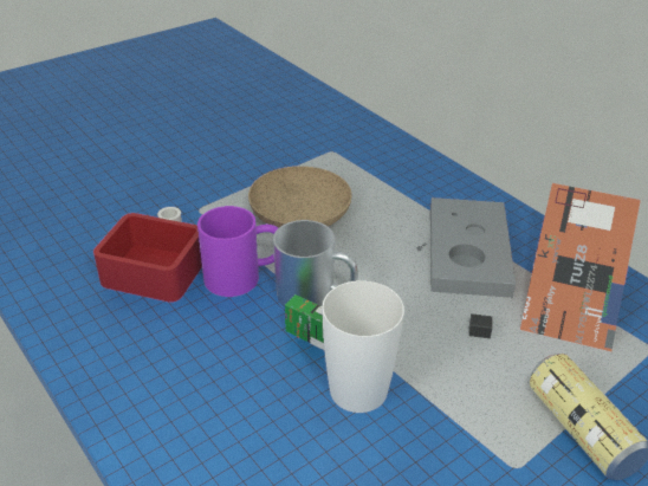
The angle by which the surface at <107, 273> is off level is 89°.
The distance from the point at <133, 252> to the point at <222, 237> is 0.133 metres.
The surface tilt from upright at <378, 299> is 2°.
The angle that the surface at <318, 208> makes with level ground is 0°.
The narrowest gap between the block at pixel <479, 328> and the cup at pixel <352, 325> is 0.124 metres.
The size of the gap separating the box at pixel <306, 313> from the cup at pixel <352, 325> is 0.033 metres.
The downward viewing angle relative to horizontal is 38°.
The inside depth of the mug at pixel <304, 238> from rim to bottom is 0.086 metres.
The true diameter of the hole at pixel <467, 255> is 0.048 metres.
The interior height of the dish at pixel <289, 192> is 0.023 metres.
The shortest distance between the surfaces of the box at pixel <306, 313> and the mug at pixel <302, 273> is 0.013 metres.
